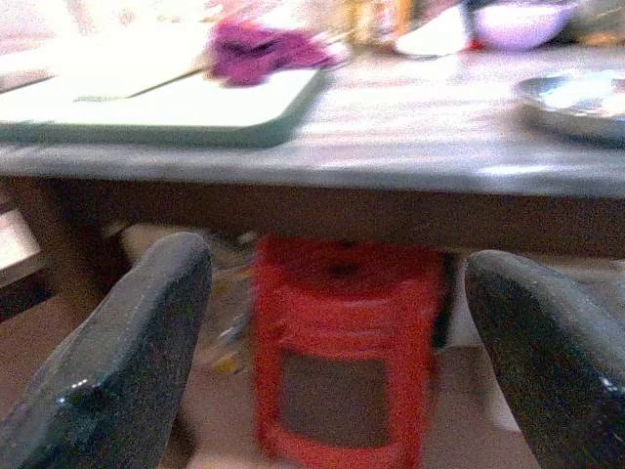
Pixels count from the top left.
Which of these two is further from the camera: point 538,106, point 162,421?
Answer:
point 538,106
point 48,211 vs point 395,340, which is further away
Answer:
point 395,340
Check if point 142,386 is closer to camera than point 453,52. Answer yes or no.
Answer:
Yes.
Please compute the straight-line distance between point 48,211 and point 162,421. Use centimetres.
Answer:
46.4
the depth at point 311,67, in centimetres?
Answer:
50.9
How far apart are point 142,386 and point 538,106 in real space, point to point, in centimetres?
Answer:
37.4
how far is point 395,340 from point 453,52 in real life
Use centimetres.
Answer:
50.2
